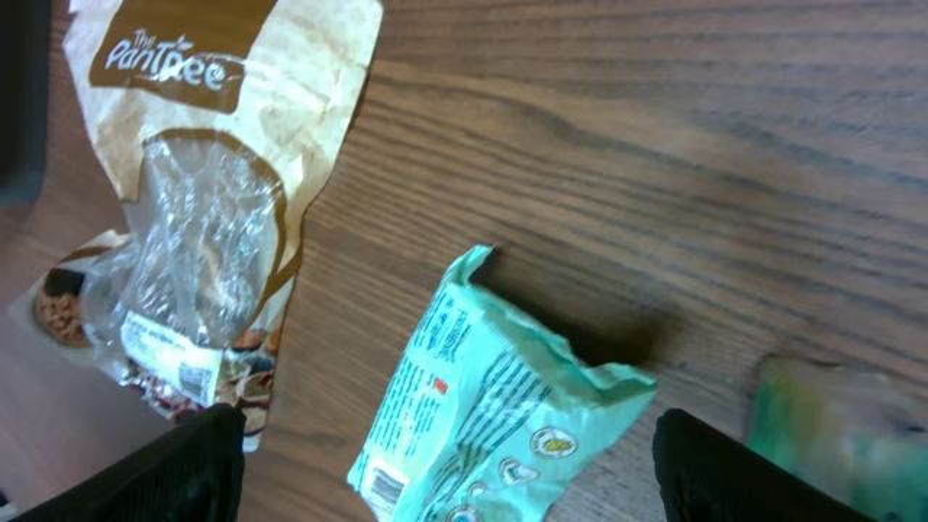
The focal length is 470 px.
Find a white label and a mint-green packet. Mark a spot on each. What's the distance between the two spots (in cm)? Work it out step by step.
White label: pixel (163, 350), depth ≈ 21.4 cm
Mint-green packet: pixel (500, 413), depth ≈ 13.4 cm
Offset across the image ≈ 14.8 cm
Depth offset = 21.4 - 13.4 = 8.0 cm
Straight-line distance = √(offset across the image² + depth offset²) = √(14.8² + 8.0²) = 16.8 cm
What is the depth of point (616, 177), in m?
0.15
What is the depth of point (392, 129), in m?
0.19
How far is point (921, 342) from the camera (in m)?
0.12
